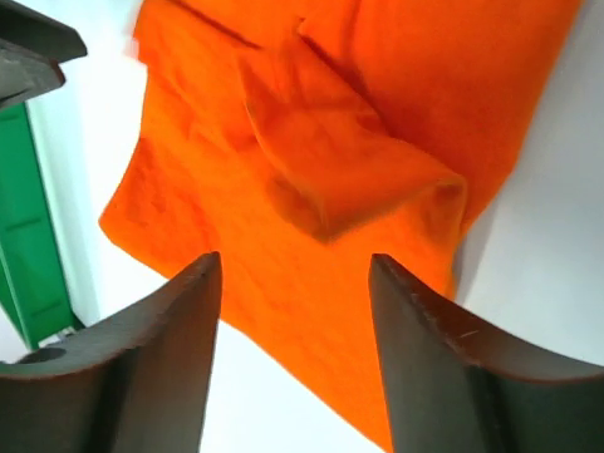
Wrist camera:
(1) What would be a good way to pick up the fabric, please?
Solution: Gently pinch a raised fold between the fingers and lift it slowly.
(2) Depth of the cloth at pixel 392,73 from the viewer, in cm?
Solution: 18.0
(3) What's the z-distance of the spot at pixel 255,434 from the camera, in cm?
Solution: 37.5
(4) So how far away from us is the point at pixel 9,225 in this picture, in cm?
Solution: 56.0
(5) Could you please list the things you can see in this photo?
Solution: There is a rumpled orange cloth on a white surface, a green object at the left edge, a dark object in the upper left corner, and dark gripper fingers at the bottom.
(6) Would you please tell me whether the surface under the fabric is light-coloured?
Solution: Yes, it's whitish.
